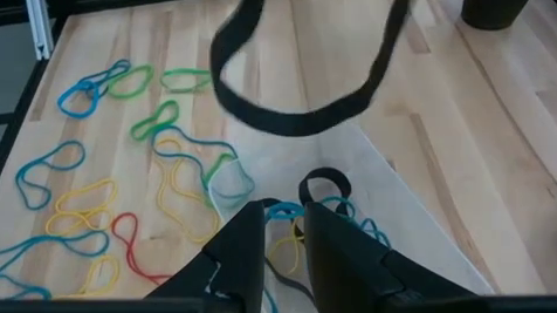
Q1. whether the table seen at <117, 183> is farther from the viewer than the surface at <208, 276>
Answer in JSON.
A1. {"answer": true}

